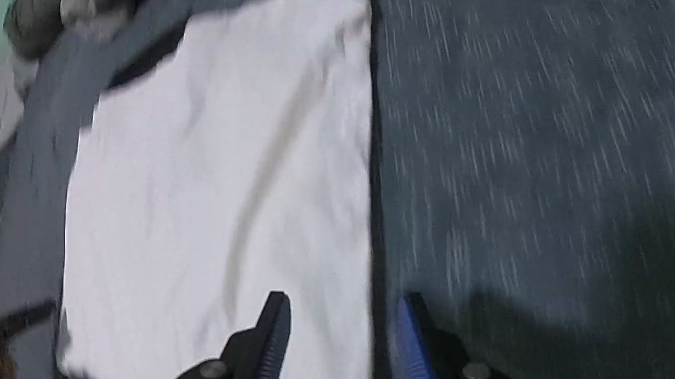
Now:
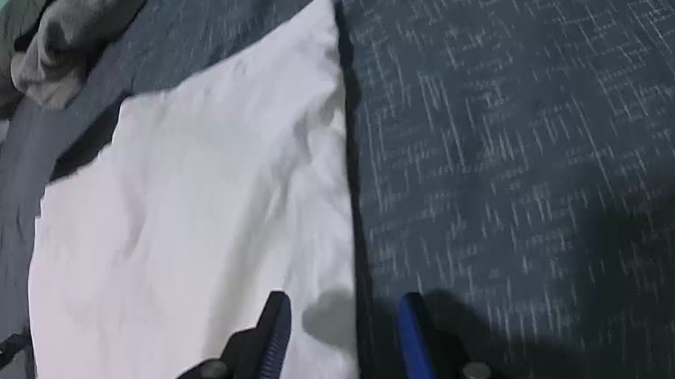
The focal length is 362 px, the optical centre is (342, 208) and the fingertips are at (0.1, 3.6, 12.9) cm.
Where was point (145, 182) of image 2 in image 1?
[208, 81]
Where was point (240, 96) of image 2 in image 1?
[290, 20]
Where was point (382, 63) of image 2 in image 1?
out of view
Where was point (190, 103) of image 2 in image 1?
[249, 22]
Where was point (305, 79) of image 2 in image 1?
[342, 7]
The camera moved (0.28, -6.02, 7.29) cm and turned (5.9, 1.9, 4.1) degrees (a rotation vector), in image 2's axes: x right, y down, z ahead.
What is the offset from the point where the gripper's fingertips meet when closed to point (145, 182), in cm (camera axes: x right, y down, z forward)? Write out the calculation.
Same point in image 1: (208, 81)
Lens distortion: too large to triangulate
Depth ≈ 24.5 cm
Right of the camera ≈ -14.9 cm
Down from the camera ≈ -2.0 cm
Offset = (right, down, depth) − fingertips = (-14.9, -2.0, 24.5) − (0.1, 3.6, 12.9) = (-15.0, -5.6, 11.6) cm
Between the fingers? no
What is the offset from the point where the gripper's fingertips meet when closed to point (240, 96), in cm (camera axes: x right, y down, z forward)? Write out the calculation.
Same point in image 1: (290, 20)
Lens distortion: too large to triangulate
Depth ≈ 22.4 cm
Right of the camera ≈ -6.8 cm
Down from the camera ≈ -7.4 cm
Offset = (right, down, depth) − fingertips = (-6.8, -7.4, 22.4) − (0.1, 3.6, 12.9) = (-6.9, -11.0, 9.5) cm
Between the fingers? no
